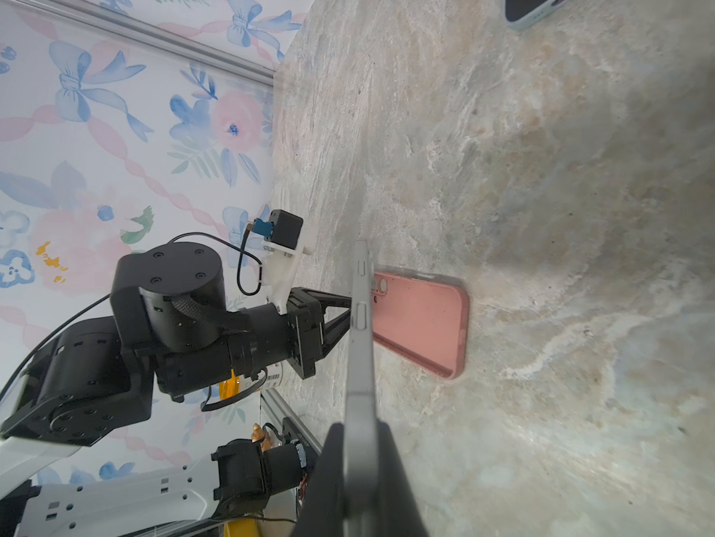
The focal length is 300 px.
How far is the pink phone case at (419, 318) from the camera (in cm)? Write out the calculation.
True size ≈ 7.6 cm
Edge pixels: (411, 361), (427, 280)
Apparent size = √((427 - 411)² + (361 - 280)²) = 83 px
Depth = focal length × true size / apparent size = 300 × 7.6 / 83 = 27.5 cm
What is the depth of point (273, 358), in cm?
28.9
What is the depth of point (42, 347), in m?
0.243
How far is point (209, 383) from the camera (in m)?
0.260
